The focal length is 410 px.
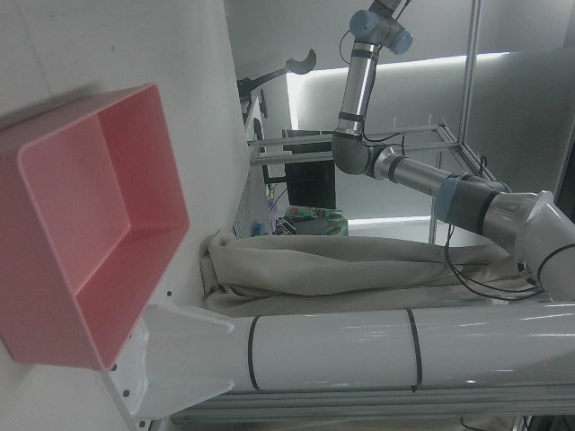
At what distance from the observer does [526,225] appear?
876 mm

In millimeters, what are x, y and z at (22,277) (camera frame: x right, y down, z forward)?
(-237, 57, 368)

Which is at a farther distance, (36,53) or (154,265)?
(154,265)

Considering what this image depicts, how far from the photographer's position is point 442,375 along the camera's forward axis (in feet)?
2.089

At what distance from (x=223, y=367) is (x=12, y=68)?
0.502 meters

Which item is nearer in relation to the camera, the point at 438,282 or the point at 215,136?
the point at 438,282

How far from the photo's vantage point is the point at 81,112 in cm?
43.6

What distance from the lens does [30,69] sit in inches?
19.06

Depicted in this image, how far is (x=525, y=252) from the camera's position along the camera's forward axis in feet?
2.820

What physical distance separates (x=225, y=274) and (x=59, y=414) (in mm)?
568

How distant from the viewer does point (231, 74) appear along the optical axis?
158.4cm

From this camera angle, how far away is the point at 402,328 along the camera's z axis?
656 mm

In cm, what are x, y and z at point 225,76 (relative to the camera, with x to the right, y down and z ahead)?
(-23.0, -49.4, 149.6)

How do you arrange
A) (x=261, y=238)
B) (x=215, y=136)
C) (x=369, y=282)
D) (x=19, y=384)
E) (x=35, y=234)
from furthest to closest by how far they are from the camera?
(x=215, y=136) → (x=261, y=238) → (x=369, y=282) → (x=19, y=384) → (x=35, y=234)

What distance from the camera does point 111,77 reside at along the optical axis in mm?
676

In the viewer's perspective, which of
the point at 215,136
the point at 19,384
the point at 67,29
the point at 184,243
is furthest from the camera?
the point at 215,136

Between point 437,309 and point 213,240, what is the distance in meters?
0.615

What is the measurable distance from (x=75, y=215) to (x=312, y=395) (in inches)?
20.97

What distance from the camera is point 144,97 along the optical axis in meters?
0.602

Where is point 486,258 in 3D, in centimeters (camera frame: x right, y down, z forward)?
(51.4, 11.6, 108.3)

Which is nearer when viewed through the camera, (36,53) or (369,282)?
(36,53)

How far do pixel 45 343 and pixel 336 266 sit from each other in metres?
0.744

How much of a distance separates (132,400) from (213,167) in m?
0.744
